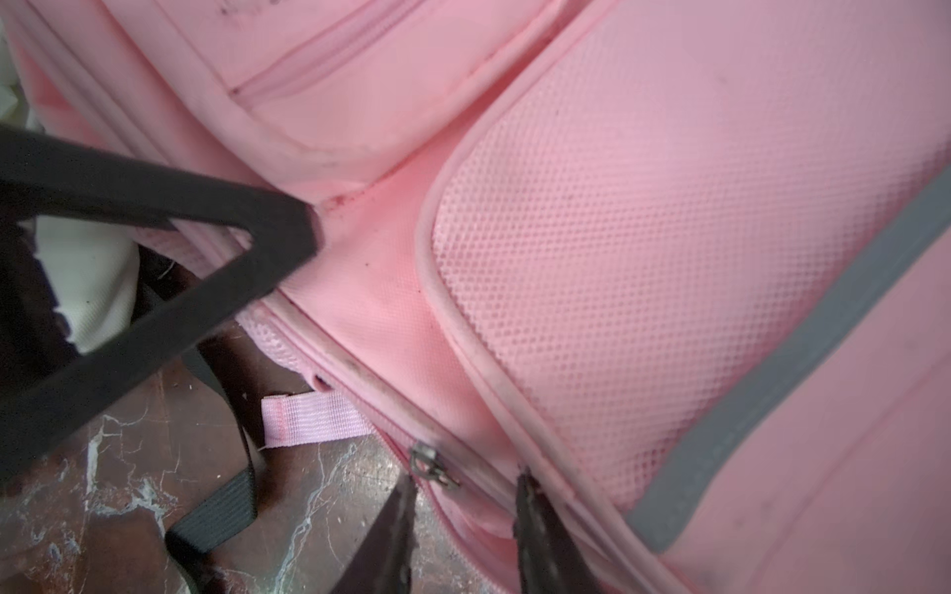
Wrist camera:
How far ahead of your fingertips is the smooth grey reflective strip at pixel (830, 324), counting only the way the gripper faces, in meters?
0.007

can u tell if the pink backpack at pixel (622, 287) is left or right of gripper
right

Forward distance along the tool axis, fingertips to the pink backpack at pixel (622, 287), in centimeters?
1.7

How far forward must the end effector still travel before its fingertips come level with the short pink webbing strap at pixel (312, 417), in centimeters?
7.8

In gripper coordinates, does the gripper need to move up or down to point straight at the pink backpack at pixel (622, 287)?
up

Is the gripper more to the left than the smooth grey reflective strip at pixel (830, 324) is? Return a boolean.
true

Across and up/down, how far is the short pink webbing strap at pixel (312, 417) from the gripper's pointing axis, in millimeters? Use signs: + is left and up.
[+87, -52]

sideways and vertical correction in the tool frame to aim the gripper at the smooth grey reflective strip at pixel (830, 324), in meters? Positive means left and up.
[-0.087, +0.047]

